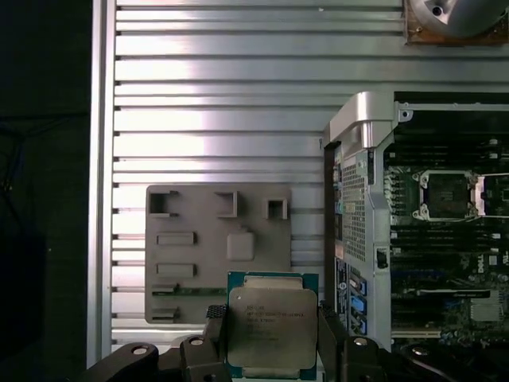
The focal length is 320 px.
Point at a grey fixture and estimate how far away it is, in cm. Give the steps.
Position in the image: (192, 239)
Edges: (145, 253), (289, 253)
Size in the image = 289 − 145 = 144 px
Physical size ≈ 21.7 cm
Depth = focal length × physical size / size in the image = 320 × 21.7 / 144 = 48.2 cm
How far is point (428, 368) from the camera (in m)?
0.098
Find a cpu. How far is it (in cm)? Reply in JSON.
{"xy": [272, 328], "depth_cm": 15.0}
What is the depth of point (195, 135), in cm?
48.9
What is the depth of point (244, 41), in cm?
49.4
